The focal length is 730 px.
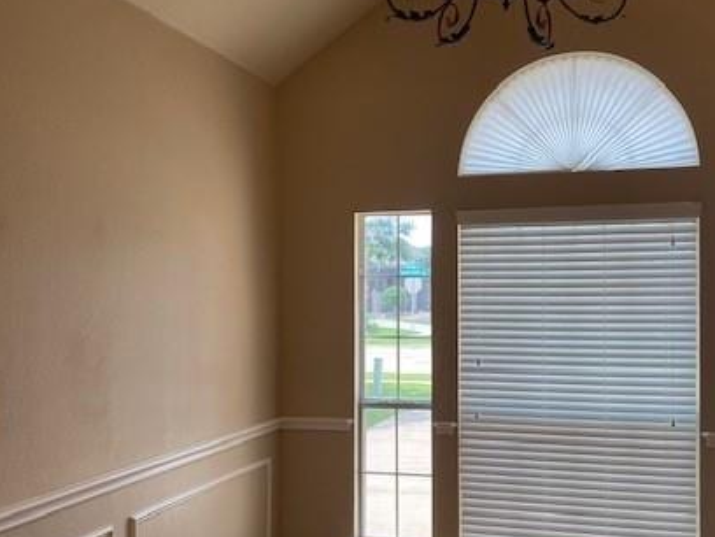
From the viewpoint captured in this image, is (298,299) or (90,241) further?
(298,299)

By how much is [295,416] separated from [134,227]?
164cm

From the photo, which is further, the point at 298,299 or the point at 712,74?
the point at 298,299

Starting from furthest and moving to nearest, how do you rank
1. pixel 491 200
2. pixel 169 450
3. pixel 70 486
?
1. pixel 491 200
2. pixel 169 450
3. pixel 70 486

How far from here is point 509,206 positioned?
13.0ft

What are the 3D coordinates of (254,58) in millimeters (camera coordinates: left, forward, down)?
(541, 4036, -1118)

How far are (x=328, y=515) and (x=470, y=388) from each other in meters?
1.11

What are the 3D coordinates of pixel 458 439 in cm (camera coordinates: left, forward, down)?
(-56, 402, 95)

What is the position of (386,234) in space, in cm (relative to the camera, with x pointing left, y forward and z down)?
(-17, 426, -20)

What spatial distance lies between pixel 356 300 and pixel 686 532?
2148 mm

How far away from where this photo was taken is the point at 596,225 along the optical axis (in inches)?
150

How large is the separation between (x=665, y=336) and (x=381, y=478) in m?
1.77

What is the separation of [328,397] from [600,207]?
1853 millimetres

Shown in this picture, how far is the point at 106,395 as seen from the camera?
9.74ft

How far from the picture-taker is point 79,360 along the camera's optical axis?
2837 mm

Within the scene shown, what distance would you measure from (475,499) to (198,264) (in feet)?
6.41

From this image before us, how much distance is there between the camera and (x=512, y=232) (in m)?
3.96

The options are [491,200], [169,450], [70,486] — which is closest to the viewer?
[70,486]

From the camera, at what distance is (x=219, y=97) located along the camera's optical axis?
382cm

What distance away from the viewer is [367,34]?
4246mm

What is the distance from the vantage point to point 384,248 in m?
4.26

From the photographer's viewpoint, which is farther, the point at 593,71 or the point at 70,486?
the point at 593,71

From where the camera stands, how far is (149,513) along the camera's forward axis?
3.19m
